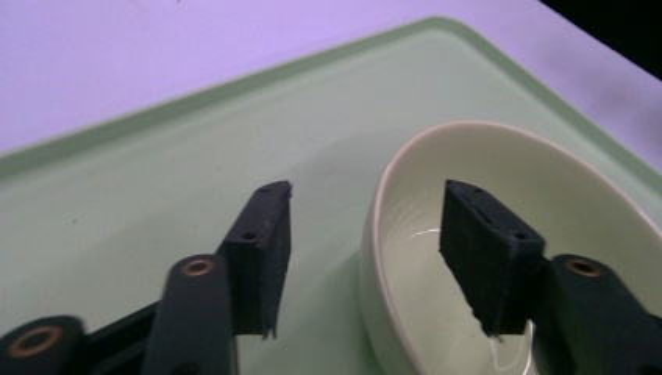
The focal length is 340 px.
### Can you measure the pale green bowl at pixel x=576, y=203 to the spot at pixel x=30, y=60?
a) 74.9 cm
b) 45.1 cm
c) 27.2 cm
c)

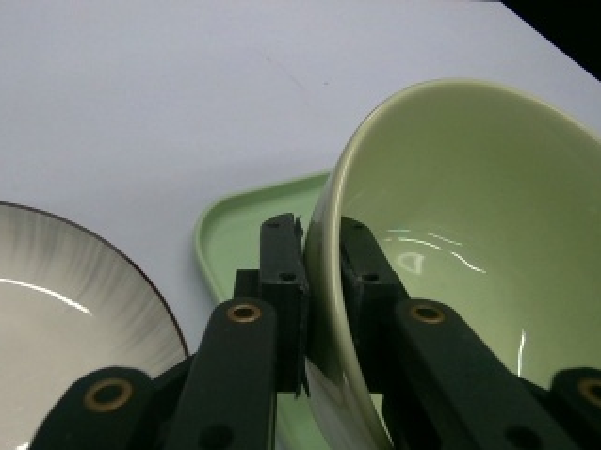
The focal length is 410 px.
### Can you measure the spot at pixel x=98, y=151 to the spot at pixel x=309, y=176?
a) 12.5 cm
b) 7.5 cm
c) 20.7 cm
a)

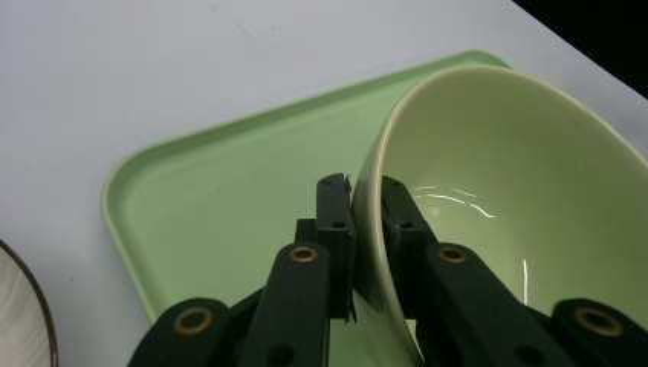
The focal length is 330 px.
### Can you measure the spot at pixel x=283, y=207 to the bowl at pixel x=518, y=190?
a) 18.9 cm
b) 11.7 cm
b)

